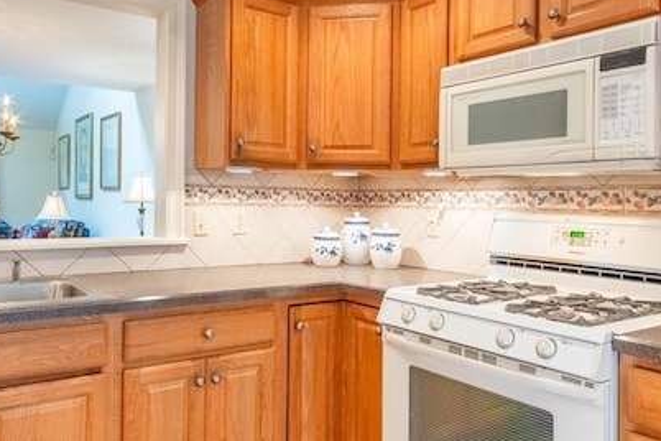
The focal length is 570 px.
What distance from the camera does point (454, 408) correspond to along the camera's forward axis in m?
1.73

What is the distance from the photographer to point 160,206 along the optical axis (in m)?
2.46

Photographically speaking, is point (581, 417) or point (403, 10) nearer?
point (581, 417)

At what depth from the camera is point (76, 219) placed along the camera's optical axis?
7.55 metres

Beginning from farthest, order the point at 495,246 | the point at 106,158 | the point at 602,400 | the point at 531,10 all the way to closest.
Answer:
the point at 106,158
the point at 495,246
the point at 531,10
the point at 602,400

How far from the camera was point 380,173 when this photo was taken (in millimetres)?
2521

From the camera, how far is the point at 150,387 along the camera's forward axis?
1791 millimetres

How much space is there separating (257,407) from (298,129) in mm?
1138

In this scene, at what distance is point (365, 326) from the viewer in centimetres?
212

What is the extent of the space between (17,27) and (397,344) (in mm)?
3609

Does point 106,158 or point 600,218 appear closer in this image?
point 600,218

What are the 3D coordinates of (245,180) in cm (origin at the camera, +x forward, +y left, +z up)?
(263, 39, 19)

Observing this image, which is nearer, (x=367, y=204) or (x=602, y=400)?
(x=602, y=400)

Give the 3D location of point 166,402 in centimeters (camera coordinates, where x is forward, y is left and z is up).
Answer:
(182, 52, -58)

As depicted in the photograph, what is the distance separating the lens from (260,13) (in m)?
2.33

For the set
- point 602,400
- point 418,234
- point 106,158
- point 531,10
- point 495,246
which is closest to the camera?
point 602,400

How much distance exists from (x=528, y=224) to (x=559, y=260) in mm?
181

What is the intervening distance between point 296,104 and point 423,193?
727 millimetres

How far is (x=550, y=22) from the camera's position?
185cm

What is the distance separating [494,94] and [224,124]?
103 cm

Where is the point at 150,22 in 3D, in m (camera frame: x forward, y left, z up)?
(3.74, 1.22, 1.34)

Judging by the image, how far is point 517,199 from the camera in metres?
2.32

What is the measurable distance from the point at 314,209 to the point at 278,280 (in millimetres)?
800
